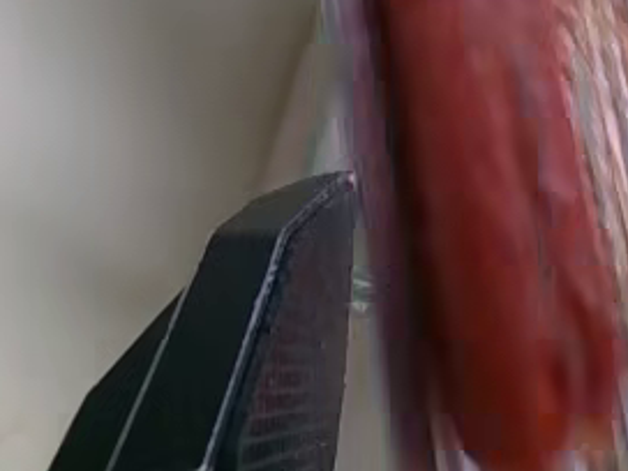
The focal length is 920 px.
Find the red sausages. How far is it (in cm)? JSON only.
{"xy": [479, 109], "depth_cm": 10.9}
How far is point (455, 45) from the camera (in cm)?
11.2
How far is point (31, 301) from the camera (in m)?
0.17
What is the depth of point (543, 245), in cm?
10.8
